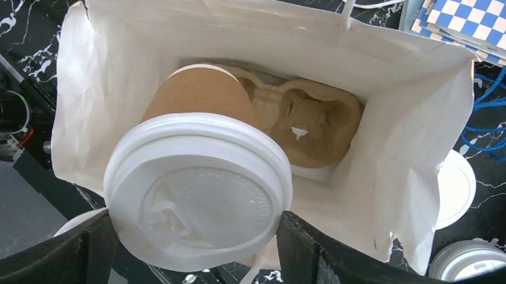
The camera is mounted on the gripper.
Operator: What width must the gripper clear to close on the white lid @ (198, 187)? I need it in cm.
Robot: 7.9 centimetres
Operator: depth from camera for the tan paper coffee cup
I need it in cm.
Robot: 15.8 centimetres
